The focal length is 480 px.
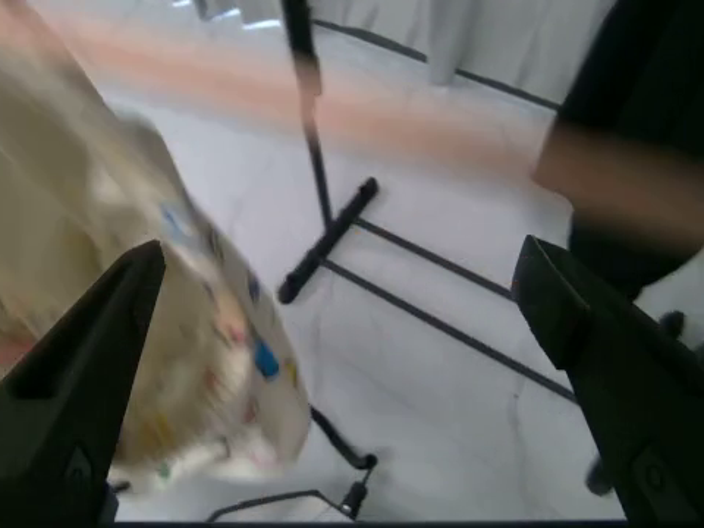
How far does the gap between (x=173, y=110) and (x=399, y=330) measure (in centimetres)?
104.0

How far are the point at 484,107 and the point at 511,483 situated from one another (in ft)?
3.268

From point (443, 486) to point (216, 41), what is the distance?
157.2cm

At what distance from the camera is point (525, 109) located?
4.542ft

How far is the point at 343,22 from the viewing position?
5.255ft

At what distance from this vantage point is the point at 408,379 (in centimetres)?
101.3

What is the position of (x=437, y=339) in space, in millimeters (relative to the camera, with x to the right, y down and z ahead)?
(183, 164, 1051)

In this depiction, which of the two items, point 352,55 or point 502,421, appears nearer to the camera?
point 502,421

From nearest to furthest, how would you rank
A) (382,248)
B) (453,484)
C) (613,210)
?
(613,210) < (453,484) < (382,248)

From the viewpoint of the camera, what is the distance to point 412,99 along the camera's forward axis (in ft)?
4.751

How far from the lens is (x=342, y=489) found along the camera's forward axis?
908 millimetres

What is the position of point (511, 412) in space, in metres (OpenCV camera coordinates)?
(0.312, 0.295, 0.969)

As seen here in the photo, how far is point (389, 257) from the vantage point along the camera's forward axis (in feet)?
3.818

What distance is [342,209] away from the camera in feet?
4.097

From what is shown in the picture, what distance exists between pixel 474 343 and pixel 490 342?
34 millimetres

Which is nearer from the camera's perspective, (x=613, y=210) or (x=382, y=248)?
(x=613, y=210)

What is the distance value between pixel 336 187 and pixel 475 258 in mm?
411

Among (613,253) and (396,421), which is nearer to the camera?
(613,253)

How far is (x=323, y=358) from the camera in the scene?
1.046m

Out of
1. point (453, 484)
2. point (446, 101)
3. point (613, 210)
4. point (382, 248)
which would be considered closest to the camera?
point (613, 210)

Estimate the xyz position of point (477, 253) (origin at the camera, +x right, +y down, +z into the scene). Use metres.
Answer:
(0.295, -0.027, 1.161)

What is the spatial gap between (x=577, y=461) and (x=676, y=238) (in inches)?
21.81

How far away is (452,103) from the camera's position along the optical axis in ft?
4.669
